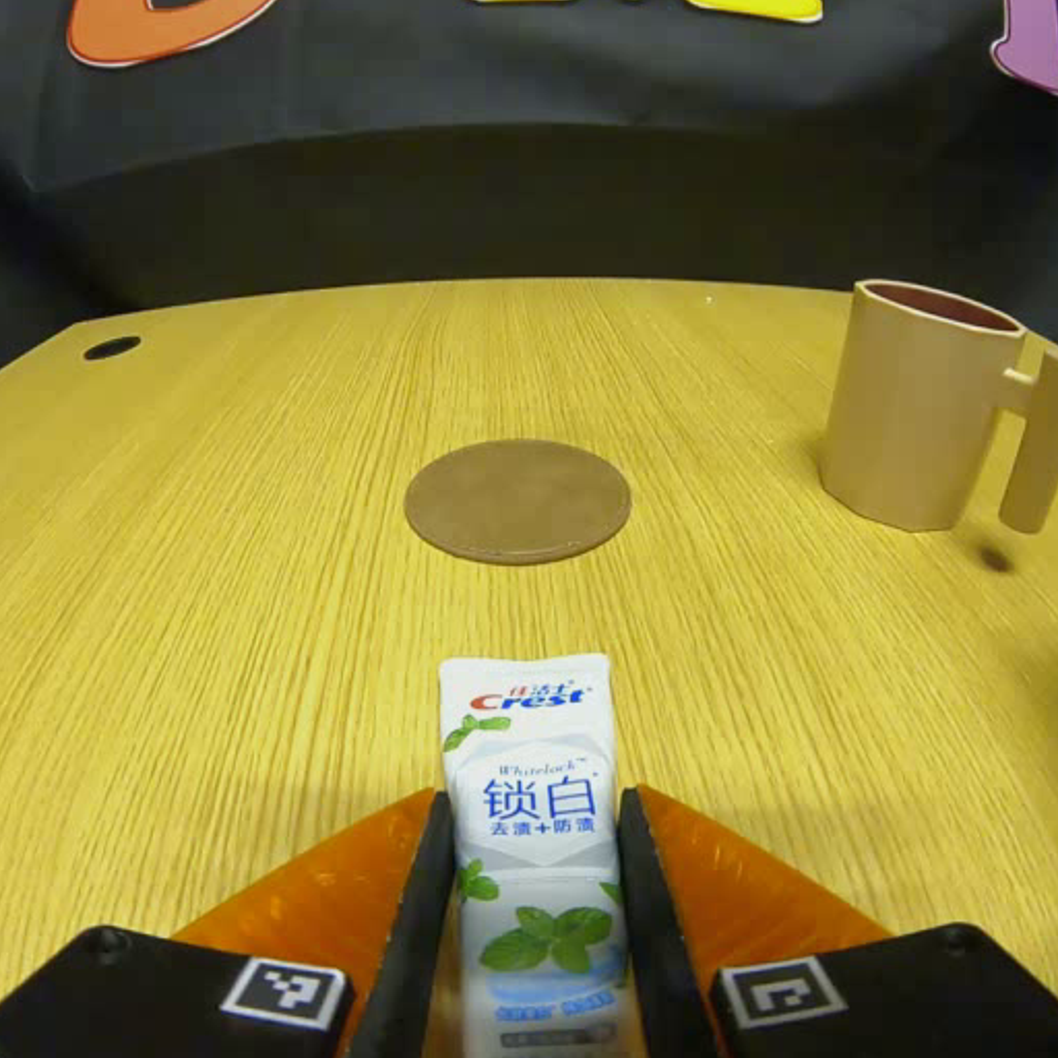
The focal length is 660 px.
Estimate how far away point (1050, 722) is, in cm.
16.1
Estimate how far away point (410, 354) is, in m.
0.397
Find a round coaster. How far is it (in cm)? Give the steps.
Pixel: (519, 499)
Opposite edges: (403, 502), (629, 502)
Span in the image = 629 - 403 = 226 px
Physical span: about 8.8 cm
Distance from the camera = focal length * physical span / span in the image = 660 * 8.8 / 226 = 25.7 cm
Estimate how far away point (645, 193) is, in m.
0.518
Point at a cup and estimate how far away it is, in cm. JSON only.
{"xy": [932, 381], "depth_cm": 20.4}
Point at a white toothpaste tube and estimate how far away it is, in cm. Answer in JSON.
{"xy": [527, 711], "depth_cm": 15.4}
